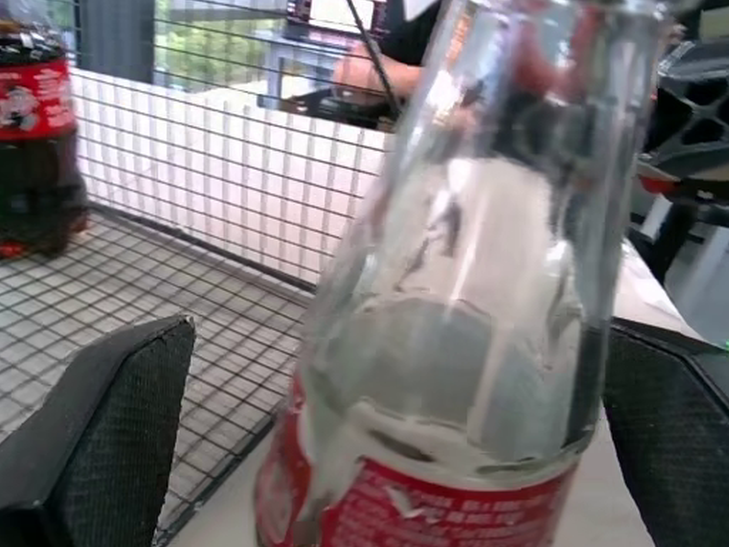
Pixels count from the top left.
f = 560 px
Could you estimate how far the spot at <291, 447> is from the camera? Answer in millimeters.

81 mm

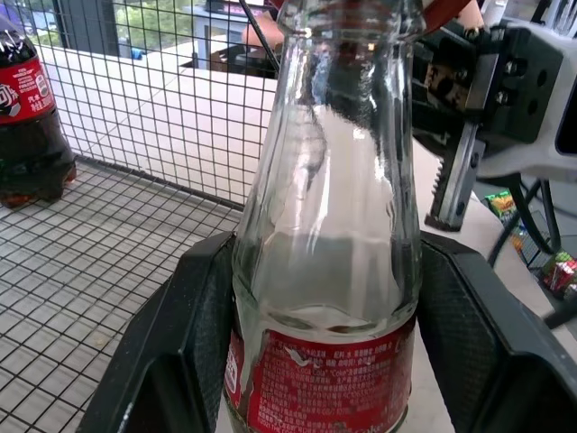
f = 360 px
Could you estimate how far the spot at <364, 161> is from the camera? Answer in millimeters.

76 mm

